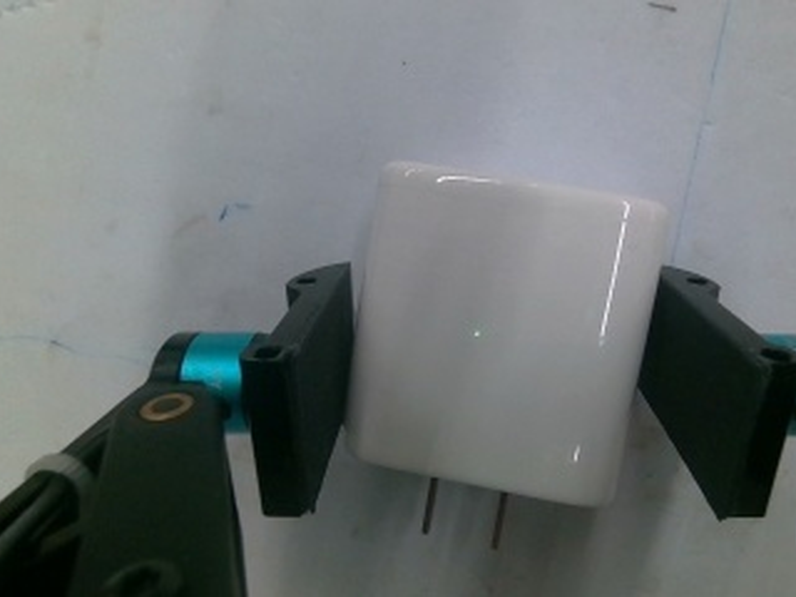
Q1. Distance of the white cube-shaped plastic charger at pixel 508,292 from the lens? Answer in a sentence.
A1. Measured from the camera, the white cube-shaped plastic charger at pixel 508,292 is 0.080 meters away.

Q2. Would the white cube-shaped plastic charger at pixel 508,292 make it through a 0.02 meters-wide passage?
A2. No.

